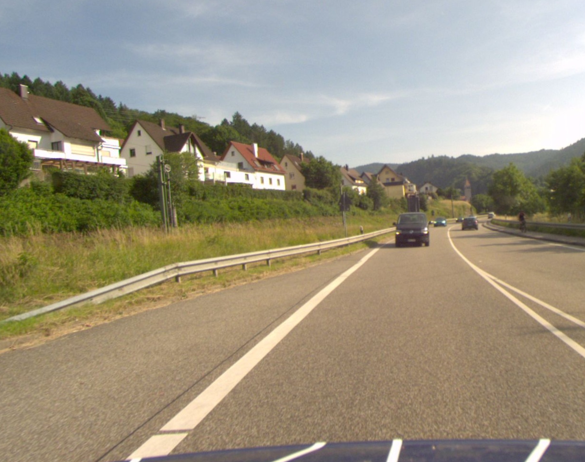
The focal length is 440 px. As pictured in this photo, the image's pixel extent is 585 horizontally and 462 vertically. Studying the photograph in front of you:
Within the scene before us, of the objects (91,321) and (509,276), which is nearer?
(91,321)

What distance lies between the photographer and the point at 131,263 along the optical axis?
43.7 ft

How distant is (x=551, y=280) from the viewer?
9.98 m

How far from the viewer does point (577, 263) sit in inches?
496

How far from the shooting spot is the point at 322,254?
1922cm

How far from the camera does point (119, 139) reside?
61228mm

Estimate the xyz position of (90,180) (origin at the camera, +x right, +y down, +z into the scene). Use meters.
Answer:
(-15.78, -4.28, 41.40)

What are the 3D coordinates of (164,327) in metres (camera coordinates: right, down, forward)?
(-1.99, 1.64, 8.18)

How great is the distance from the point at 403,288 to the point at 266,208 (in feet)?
167

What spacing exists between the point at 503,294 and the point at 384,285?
9.97 feet

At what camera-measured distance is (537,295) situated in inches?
325

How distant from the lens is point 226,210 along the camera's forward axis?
53457 mm

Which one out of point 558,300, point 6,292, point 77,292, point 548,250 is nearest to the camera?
point 558,300

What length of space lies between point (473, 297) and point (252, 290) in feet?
18.8

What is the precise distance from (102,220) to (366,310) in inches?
1363

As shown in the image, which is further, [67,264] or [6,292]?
[67,264]

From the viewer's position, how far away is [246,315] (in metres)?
8.57

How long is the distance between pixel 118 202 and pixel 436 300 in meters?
39.8

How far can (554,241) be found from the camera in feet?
69.6

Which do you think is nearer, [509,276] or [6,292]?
[6,292]

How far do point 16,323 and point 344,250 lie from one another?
545 inches

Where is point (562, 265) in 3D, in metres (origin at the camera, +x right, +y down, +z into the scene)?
(8.80, 1.14, 12.56)

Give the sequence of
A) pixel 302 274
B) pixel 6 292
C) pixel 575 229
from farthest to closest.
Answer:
pixel 575 229, pixel 302 274, pixel 6 292
